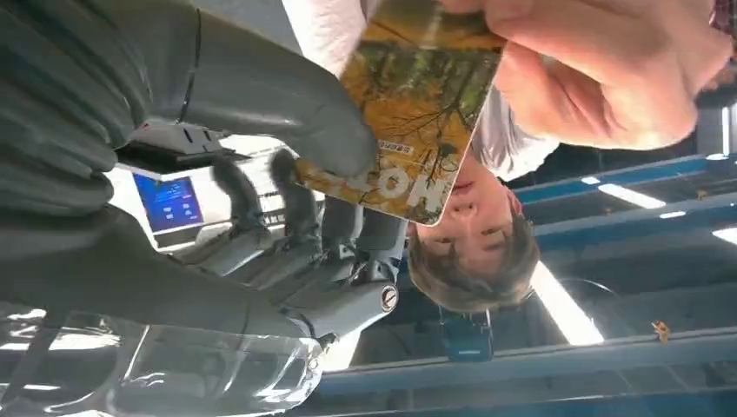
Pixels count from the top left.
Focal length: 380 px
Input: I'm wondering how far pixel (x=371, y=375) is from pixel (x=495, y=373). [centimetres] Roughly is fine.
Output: 85 cm
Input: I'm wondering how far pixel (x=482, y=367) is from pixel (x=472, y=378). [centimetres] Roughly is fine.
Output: 11 cm
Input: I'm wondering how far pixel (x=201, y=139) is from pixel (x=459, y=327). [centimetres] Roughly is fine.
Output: 169 cm
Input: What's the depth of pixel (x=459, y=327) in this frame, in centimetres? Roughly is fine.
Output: 218 cm
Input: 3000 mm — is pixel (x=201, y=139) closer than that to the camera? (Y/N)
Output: Y
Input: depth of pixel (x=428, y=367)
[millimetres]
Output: 2573 mm
